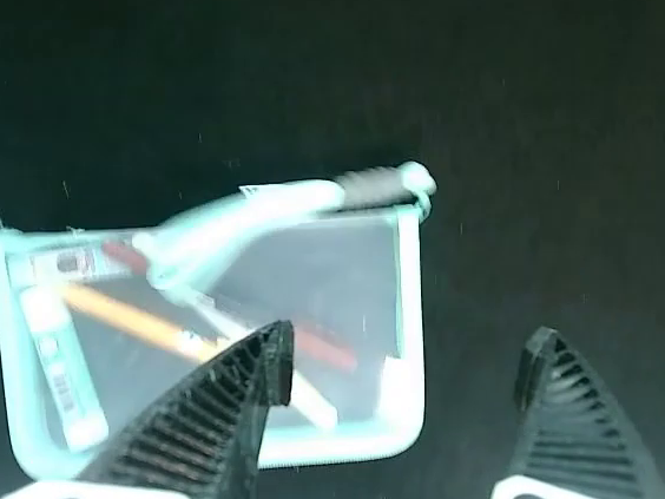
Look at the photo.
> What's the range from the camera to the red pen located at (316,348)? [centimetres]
approx. 29.0 cm
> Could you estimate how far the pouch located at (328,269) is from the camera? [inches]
approx. 11.5 in
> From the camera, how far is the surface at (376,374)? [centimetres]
approx. 29.2 cm
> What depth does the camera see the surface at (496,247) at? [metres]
approx. 0.296 m
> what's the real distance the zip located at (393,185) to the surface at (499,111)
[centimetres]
approx. 7.2 cm
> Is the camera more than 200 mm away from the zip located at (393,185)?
yes
